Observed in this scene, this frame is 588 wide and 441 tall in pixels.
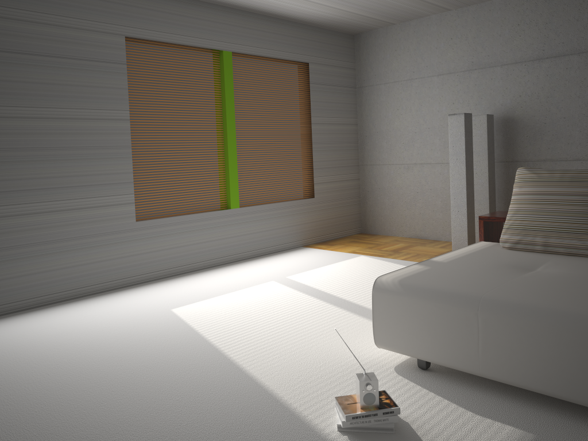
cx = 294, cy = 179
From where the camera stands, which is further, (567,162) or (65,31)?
(567,162)

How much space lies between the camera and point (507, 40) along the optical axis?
6.34m

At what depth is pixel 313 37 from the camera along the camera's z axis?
7.31 m

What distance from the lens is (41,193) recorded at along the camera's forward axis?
15.3 ft

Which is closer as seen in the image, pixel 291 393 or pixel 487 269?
pixel 291 393

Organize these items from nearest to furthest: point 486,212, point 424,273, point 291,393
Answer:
point 291,393 < point 424,273 < point 486,212

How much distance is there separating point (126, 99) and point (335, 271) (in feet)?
9.43

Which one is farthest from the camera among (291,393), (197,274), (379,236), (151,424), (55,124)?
(379,236)

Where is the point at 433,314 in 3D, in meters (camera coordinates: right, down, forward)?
(0.77, 0.74, 2.81)

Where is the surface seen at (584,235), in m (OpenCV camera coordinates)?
(1.95, 0.37, 3.41)

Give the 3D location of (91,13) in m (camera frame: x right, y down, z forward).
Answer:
(-2.00, -1.64, 5.00)

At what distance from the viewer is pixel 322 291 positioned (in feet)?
15.7

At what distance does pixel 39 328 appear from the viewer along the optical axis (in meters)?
4.05

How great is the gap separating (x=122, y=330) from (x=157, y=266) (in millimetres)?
1630

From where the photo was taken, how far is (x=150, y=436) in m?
2.39

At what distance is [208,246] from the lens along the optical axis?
19.7 ft

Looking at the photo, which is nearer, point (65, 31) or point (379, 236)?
point (65, 31)

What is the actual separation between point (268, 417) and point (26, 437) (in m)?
1.16

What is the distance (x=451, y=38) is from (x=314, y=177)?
8.72ft

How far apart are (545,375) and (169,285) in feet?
12.5

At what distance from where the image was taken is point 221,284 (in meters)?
5.21

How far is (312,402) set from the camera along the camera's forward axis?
2644mm

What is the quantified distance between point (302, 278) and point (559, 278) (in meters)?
2.82
